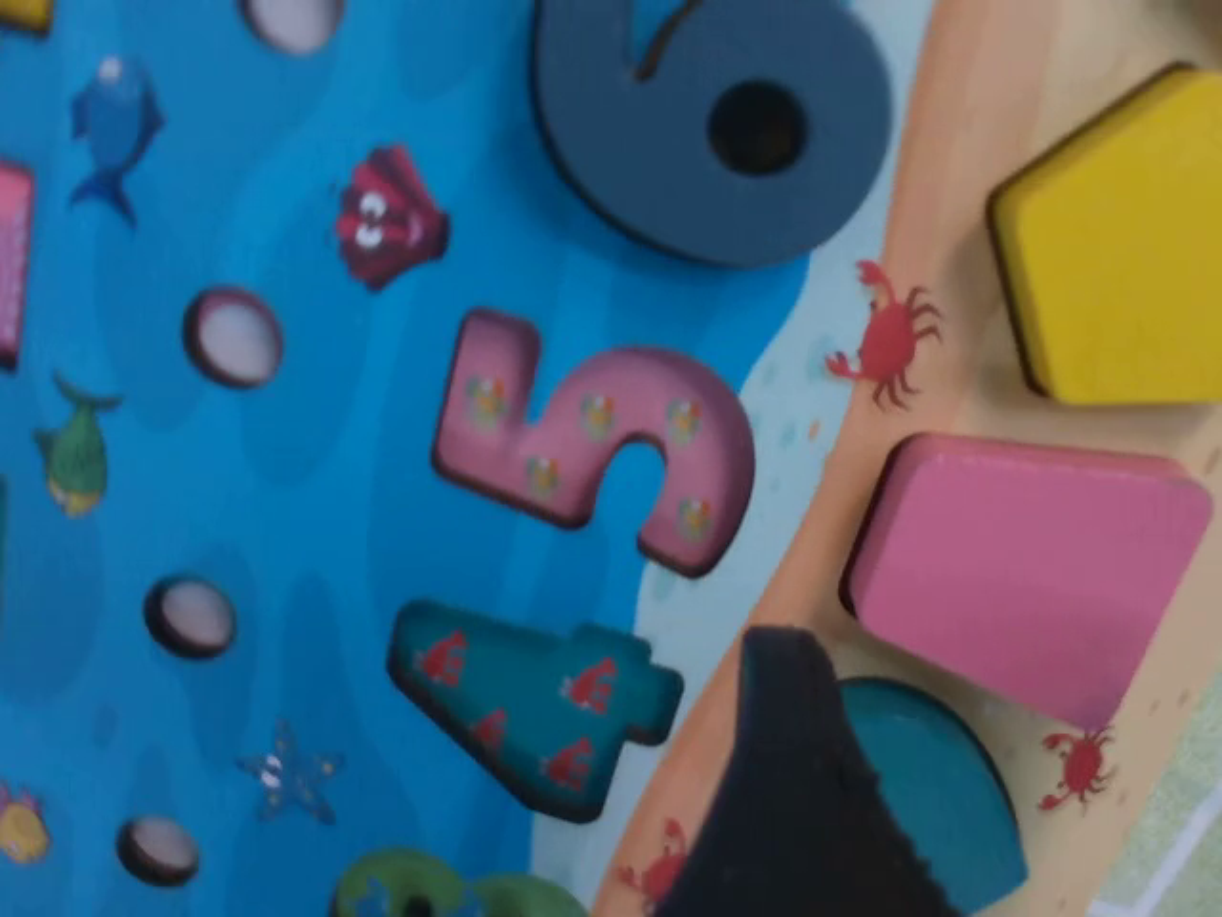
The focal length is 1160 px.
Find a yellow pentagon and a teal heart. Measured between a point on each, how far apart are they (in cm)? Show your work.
Yellow pentagon: at (1127, 239), depth ~ 12.2 cm
Teal heart: at (919, 793), depth ~ 15.1 cm
Difference in the image plane ~ 6.7 cm
Depth difference = 15.1 - 12.2 = 2.9 cm
Distance = sqrt(difference in the image plane**2 + depth difference**2) = sqrt(6.7**2 + 2.9**2) = 7.3 cm
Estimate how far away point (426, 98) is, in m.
0.132
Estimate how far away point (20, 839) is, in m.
0.177
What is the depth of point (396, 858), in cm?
16.9
